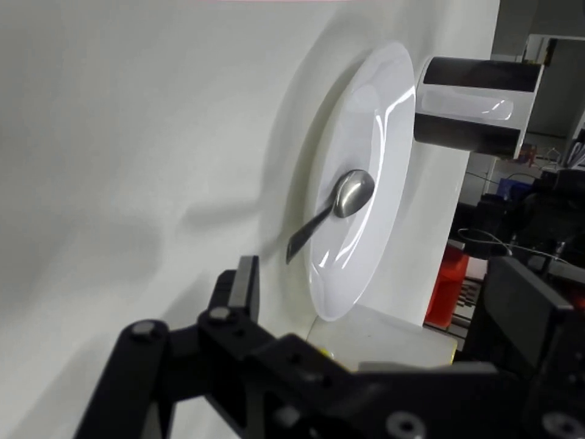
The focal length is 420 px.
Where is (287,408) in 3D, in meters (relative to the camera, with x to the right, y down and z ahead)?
(-0.001, 0.038, 0.084)

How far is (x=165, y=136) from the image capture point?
13.2 cm

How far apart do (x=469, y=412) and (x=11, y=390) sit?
0.11 meters

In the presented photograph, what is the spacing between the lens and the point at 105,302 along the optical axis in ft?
0.42

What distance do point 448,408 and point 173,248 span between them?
0.338ft

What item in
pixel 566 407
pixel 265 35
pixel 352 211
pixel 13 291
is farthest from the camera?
pixel 352 211

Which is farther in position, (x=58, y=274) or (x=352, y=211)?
(x=352, y=211)

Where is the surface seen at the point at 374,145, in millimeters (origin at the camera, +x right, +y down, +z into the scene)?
(61, -55, 312)

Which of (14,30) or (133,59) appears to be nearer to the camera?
(14,30)

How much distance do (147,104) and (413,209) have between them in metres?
0.48

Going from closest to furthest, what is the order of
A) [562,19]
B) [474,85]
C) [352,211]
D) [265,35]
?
[265,35] < [352,211] < [474,85] < [562,19]

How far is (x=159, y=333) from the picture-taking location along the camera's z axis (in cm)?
10.5

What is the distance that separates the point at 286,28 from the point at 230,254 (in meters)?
0.10

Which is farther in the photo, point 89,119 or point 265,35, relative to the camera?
point 265,35

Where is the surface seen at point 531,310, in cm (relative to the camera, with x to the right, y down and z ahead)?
(7.5, 2.9, 13.2)

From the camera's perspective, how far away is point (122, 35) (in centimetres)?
10.9

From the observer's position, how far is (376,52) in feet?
0.78

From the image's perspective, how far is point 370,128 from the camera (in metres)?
0.29

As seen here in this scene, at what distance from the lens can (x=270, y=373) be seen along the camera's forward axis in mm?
87

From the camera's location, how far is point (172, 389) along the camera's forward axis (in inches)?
4.13

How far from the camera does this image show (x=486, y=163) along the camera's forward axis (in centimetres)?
273.3

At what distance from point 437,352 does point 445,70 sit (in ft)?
0.86

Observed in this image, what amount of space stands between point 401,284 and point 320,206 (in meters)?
0.41
